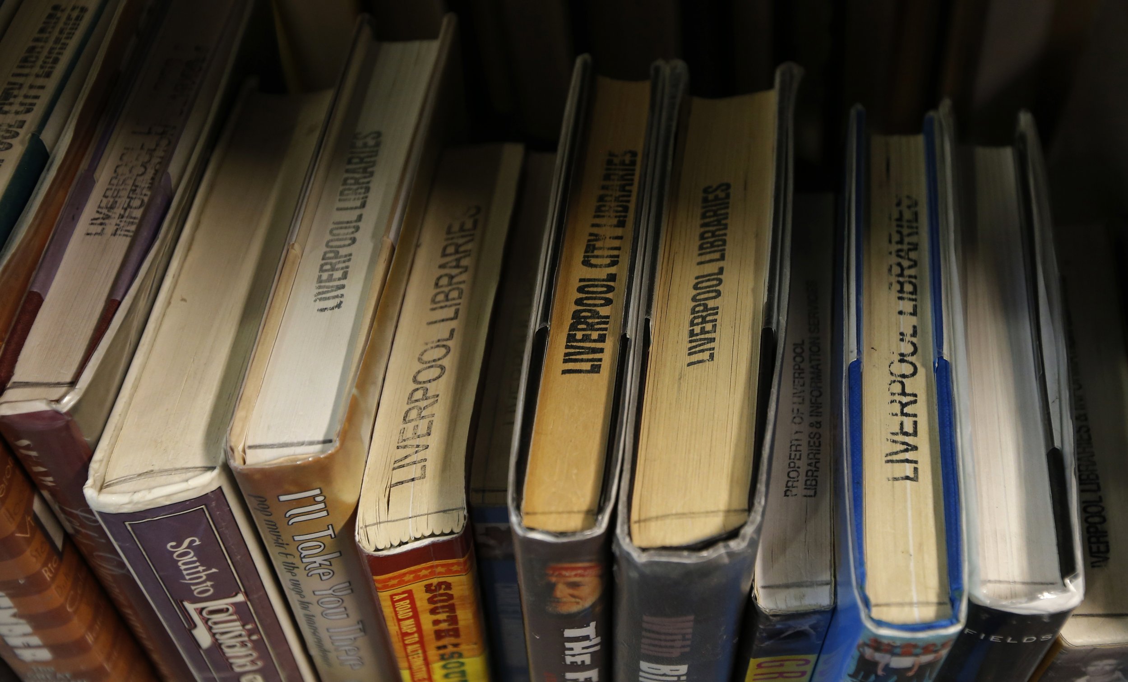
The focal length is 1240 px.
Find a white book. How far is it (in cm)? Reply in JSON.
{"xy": [342, 254], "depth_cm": 36.2}
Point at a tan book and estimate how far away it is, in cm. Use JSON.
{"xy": [901, 395], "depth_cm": 33.1}
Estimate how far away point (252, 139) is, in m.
0.401
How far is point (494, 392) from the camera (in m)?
0.361
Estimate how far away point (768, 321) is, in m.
0.328
